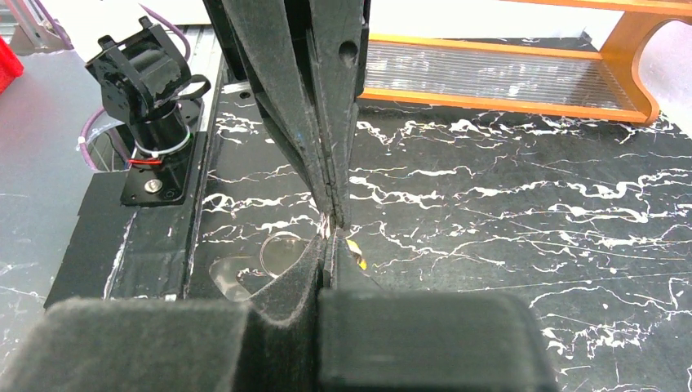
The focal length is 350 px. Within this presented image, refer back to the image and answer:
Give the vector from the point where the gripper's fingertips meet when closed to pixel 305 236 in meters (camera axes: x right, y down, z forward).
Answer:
(-0.037, 0.023, 0.239)

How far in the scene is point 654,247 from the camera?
402mm

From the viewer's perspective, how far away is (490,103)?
522 mm

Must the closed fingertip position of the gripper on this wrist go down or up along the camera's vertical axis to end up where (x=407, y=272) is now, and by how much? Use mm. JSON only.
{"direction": "down", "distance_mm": 58}

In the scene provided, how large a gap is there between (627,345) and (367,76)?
18.89 inches

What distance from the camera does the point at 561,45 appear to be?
697mm

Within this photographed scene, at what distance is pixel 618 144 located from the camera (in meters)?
0.512

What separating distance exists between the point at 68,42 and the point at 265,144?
43.3cm

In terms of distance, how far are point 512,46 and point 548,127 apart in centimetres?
20.9

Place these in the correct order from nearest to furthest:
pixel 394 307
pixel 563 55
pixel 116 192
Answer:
pixel 394 307 < pixel 116 192 < pixel 563 55

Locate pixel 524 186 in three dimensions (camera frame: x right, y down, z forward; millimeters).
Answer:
(227, -17, 450)

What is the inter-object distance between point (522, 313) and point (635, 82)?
2.281 ft

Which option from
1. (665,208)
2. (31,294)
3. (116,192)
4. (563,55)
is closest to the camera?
(31,294)

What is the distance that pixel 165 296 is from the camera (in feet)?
1.116

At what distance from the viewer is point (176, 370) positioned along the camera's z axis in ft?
0.097

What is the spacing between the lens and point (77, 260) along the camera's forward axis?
0.355 m

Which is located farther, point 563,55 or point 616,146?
point 563,55

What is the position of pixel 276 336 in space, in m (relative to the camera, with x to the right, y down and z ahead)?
(-0.009, 0.017, 0.045)

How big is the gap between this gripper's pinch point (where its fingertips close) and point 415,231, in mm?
265

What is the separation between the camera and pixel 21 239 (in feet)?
1.204

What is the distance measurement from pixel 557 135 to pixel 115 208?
1.948ft

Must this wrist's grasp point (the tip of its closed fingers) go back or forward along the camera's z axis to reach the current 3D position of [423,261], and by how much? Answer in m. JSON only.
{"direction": "forward", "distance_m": 0.226}

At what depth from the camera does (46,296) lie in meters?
0.331

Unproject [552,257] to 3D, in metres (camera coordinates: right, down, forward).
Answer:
(0.227, 0.064, 0.387)

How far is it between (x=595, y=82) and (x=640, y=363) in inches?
18.48

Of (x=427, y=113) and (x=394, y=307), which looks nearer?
(x=394, y=307)

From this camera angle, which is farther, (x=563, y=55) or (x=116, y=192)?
(x=563, y=55)
